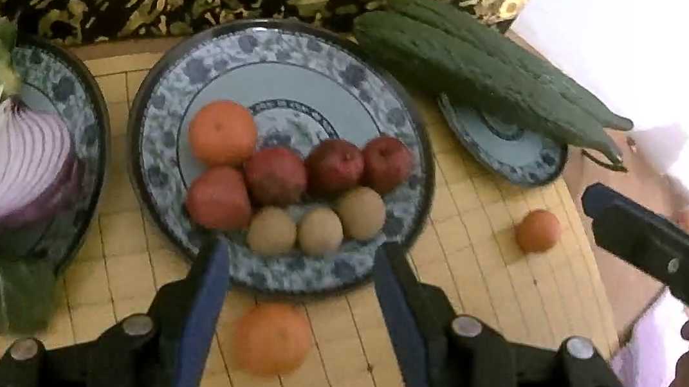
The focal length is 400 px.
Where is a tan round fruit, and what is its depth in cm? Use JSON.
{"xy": [363, 210], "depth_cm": 19.5}
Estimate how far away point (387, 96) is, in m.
0.252
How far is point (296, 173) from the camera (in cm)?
19.0
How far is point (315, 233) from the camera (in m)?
0.186
